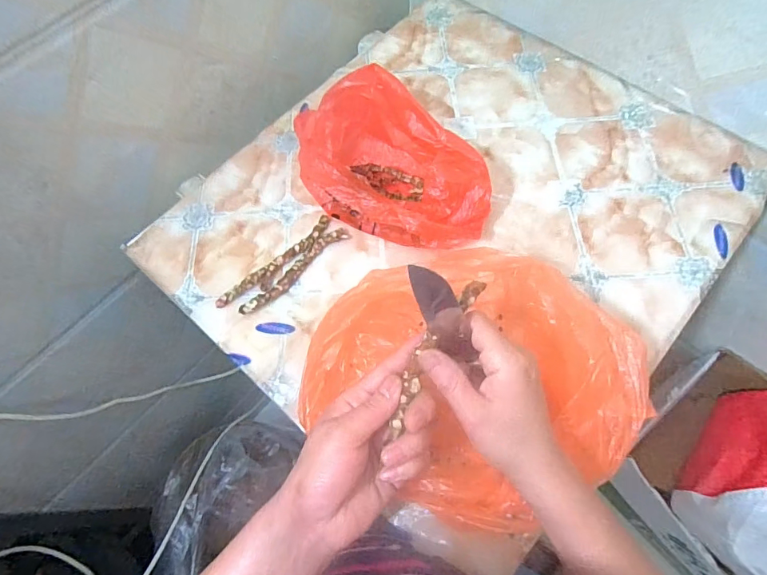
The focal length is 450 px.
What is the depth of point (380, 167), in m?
0.407
